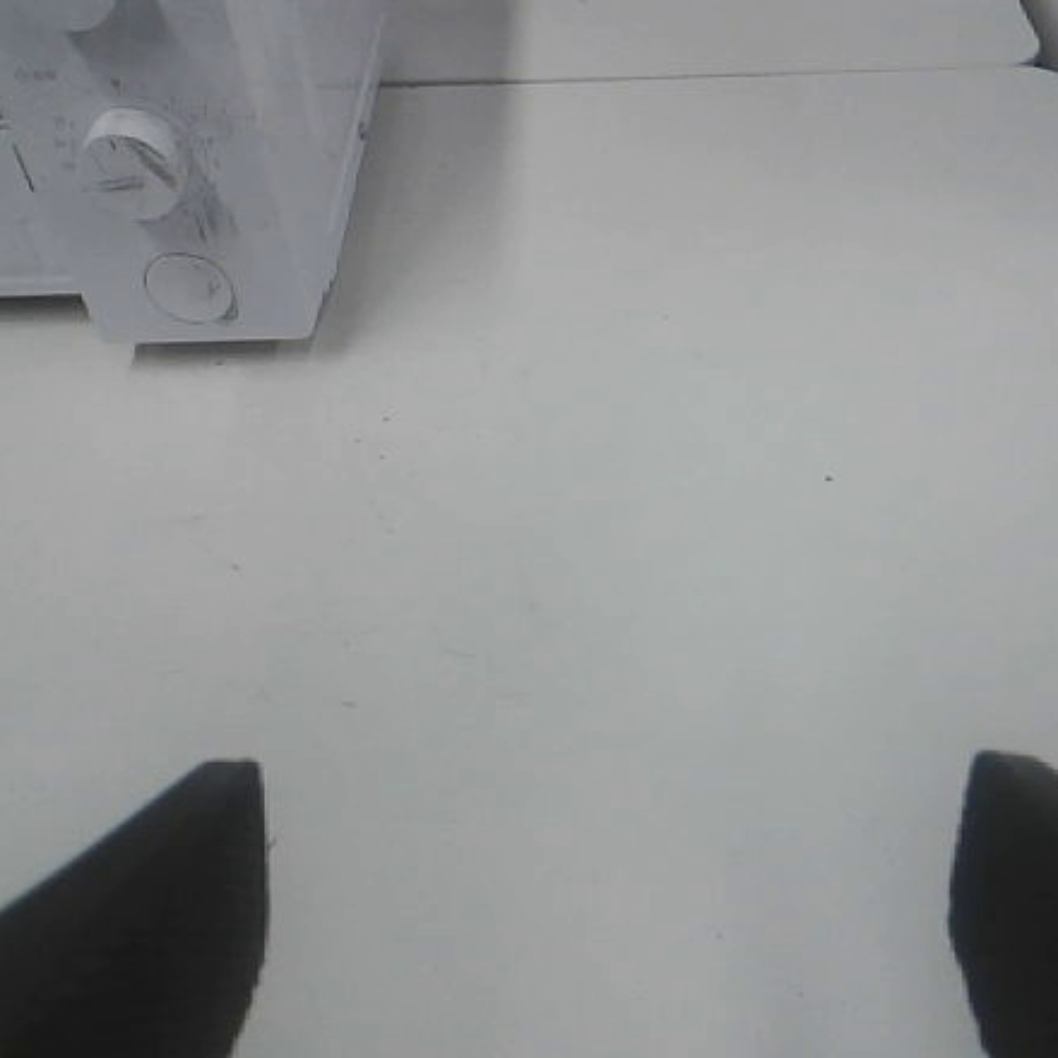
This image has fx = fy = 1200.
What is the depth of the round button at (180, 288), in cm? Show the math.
True span ≈ 3.5 cm
Opposite edges: (147, 288), (232, 288)
Apparent span = 232 − 147 = 85 px
Depth = focal length × true span / apparent span = 1200 × 3.5 / 85 = 49.4 cm
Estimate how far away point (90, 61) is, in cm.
42.7
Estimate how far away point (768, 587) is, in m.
0.45
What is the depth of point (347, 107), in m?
0.59
